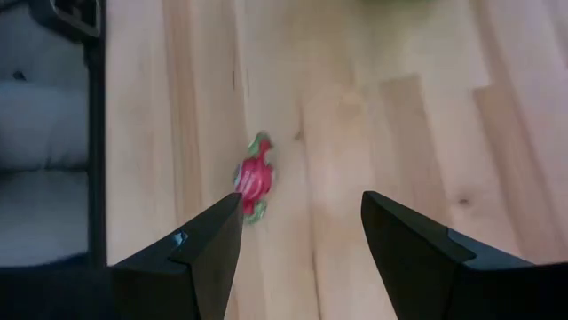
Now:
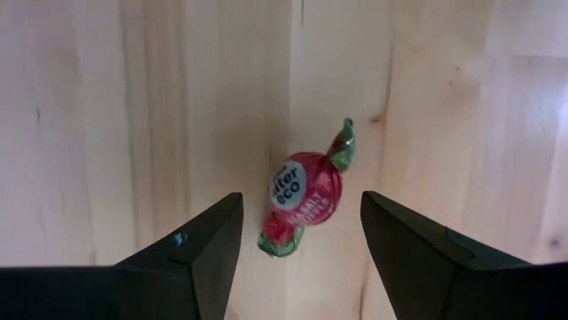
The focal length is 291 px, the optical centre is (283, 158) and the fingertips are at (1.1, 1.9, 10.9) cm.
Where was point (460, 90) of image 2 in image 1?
[346, 109]
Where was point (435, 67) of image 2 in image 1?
[327, 99]
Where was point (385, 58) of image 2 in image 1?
[296, 102]
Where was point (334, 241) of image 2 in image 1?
[286, 215]
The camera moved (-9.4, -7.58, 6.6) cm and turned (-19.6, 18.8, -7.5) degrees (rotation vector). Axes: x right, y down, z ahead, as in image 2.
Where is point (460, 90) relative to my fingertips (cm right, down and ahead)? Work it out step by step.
Same point in image 1: (346, 109)
Lens distortion: small
Corrected for the turn = (346, 109) rotated by (19.6, -18.8, 7.5) degrees = (264, 1)
Disparity in x = 264 - 460 = -196 px
Pixels from centre = 264 - 283 = -19 px
Depth = (focal length * move right - pixels from centre * move ahead) / disparity = (291 * (-9.4) - (-19) * 6.6) / (-196) = (-2735.4 - (-125.4)) / (-196) = -2610 / (-196) = 13.3 cm
Right of the camera ~ 8.2 cm
Down from the camera ~ -3.2 cm
Offset = (right, down, depth) - fingertips = (8.2, -3.2, 13.3) - (1.1, 1.9, 10.9) = (7.1, -5.1, 2.4) cm
Would closing now pinch that exact spot? no
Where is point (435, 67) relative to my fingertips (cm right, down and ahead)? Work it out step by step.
Same point in image 1: (327, 99)
Lens distortion: small
Corrected for the turn = (327, 99) rotated by (19.6, -18.8, 7.5) degrees = (245, -17)
Disparity in x = 245 - 435 = -190 px
Pixels from centre = 245 - 283 = -38 px
Depth = (focal length * move right - pixels from centre * move ahead) / disparity = (291 * (-9.4) - (-38) * 6.6) / (-190) = (-2735.4 - (-250.8)) / (-190) = -2484.6 / (-190) = 13.1 cm
Right of the camera = (x - centre x) * depth / focal length = (435 - 283) * 13.1 / 291 = 6.8 cm
Down from the camera = (y - centre y) * depth / focal length = (67 - 158) * 13.1 / 291 = -4.1 cm
Offset = (right, down, depth) - fingertips = (6.8, -4.1, 13.1) - (1.1, 1.9, 10.9) = (5.7, -6.0, 2.2) cm
Would closing now pinch that exact spot? no
